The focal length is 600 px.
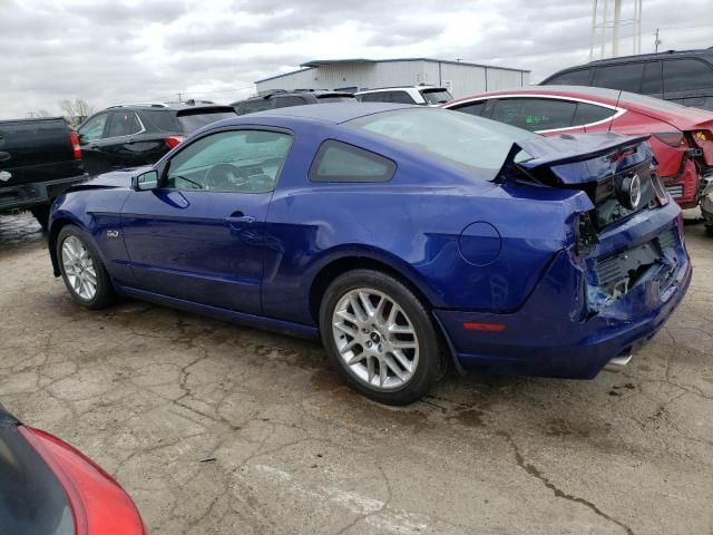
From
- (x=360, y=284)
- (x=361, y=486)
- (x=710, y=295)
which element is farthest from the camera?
(x=710, y=295)

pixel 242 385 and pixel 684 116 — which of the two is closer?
pixel 242 385

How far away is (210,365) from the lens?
12.1ft

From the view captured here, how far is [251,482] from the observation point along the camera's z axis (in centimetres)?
255

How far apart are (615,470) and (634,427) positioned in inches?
15.1

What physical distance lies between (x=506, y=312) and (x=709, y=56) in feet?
24.9

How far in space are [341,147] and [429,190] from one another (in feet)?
2.02

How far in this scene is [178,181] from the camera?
156 inches

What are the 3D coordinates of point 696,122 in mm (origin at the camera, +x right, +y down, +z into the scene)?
(3097, -1323, 5461)

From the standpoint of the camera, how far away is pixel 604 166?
2.73m

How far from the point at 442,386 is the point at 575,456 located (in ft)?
2.79

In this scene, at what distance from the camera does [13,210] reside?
7.12 m

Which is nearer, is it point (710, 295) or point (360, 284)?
point (360, 284)

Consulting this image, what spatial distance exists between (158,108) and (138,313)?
5.26 metres

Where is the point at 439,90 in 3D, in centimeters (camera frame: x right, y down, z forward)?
(205, -436, 1481)

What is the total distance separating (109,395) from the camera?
11.0 ft

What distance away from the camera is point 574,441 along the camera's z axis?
2.71 m

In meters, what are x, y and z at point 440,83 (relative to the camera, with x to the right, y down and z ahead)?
(5.80, -12.71, 41.38)

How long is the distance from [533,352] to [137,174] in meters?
3.17

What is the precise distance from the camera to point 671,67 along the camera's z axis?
8.34 metres

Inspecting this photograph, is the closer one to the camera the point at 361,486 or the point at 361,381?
the point at 361,486

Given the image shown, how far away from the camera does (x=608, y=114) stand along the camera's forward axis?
5.90 meters

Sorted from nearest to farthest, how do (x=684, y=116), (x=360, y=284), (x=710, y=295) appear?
(x=360, y=284), (x=710, y=295), (x=684, y=116)
